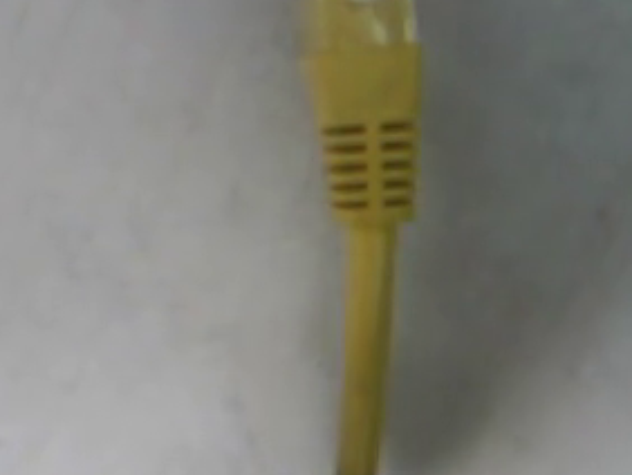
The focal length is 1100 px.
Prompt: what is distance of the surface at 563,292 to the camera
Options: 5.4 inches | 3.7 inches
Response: 5.4 inches

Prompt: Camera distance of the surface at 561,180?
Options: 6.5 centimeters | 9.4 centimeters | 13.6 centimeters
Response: 13.6 centimeters

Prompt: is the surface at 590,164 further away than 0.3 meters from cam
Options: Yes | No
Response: No

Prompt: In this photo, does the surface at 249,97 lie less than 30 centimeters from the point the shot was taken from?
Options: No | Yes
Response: Yes

